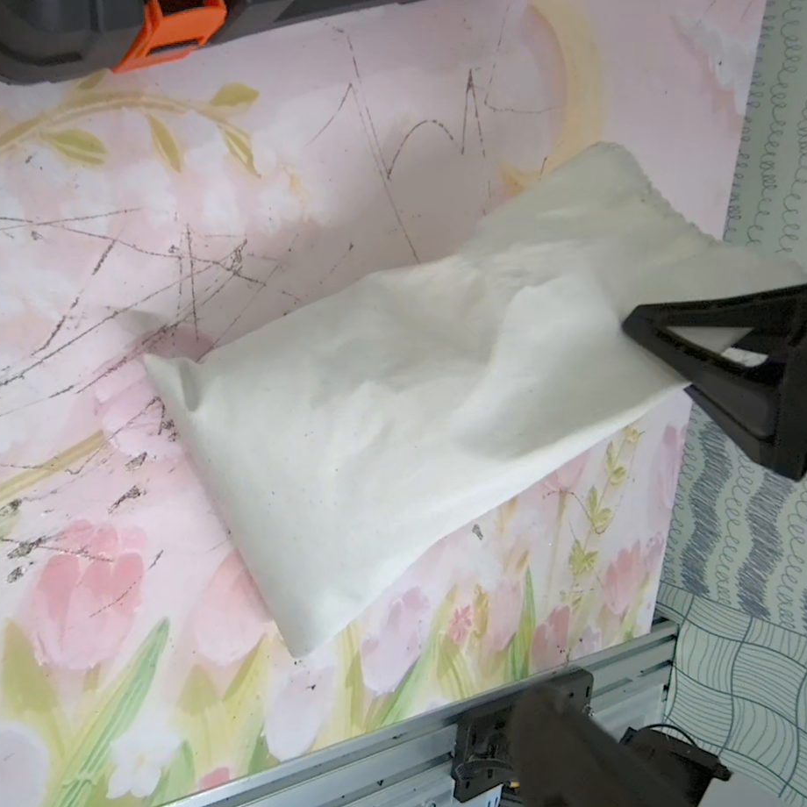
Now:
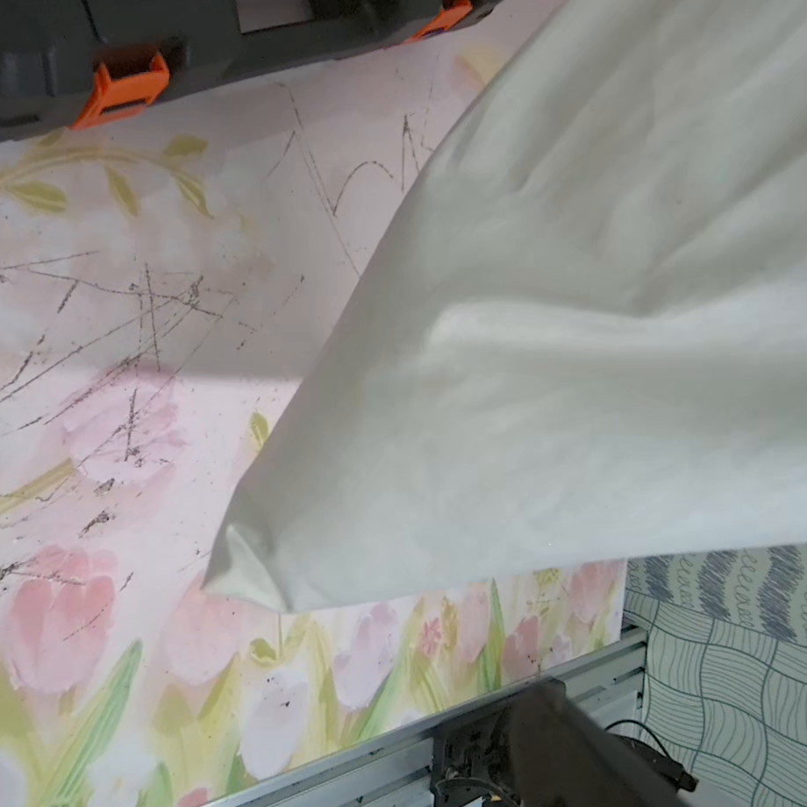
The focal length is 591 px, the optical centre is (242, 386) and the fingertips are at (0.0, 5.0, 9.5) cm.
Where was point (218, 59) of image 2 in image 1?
out of view
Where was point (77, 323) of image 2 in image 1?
[113, 286]
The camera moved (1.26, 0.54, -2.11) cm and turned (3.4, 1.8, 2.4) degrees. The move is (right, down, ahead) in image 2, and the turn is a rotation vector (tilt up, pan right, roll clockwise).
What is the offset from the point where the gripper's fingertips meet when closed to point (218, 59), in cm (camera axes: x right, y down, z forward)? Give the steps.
Match in image 1: out of view, so can't triangulate
Estimated depth ≈ 26.2 cm
Right of the camera ≈ -1.1 cm
Down from the camera ≈ -13.6 cm
Offset = (right, down, depth) − fingertips = (-1.1, -13.6, 26.2) − (0.0, 5.0, 9.5) = (-1.1, -18.6, 16.7) cm
Between the fingers? no
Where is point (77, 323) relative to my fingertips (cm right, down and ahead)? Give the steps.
Match in image 1: (113, 286)
Lens distortion: small
With the camera's turn undone = (113, 286) rotated by (-3.4, -1.8, -2.4) degrees = (91, 327)
Shift in x = 91 − 77 = 14 px
Pixels from centre = 91 − 242 = -151 px
Depth = (focal length × move right − pixels from centre × move ahead) ÷ shift = (591 × 1.26 − (-151) × (-2.11)) ÷ 14 = (744.66 − 318.61) ÷ 14 = 426.05 ÷ 14 = 30.4 cm
Right of the camera ≈ -8.5 cm
Down from the camera ≈ -3.0 cm
Offset = (right, down, depth) − fingertips = (-8.5, -3.0, 30.4) − (0.0, 5.0, 9.5) = (-8.5, -8.0, 20.9) cm
Between the fingers? no
